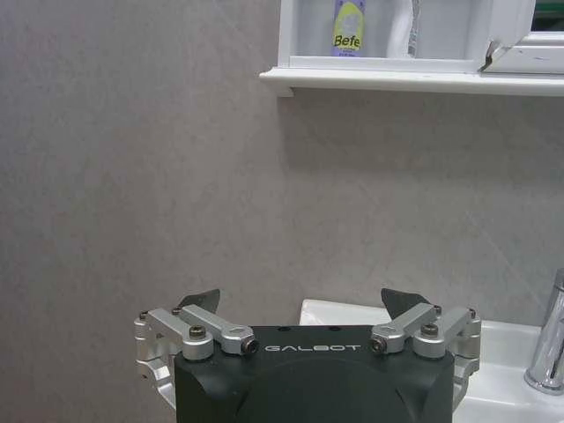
point [278, 152] depth (from camera): 613 mm
depth to point [486, 377]: 546 mm
camera depth of point [550, 228]: 559 mm
range to point [190, 279]: 685 mm
closer to viewer point [419, 34] vs point [24, 75]: point [419, 34]
distance from point [278, 152] to point [190, 279]: 303 mm
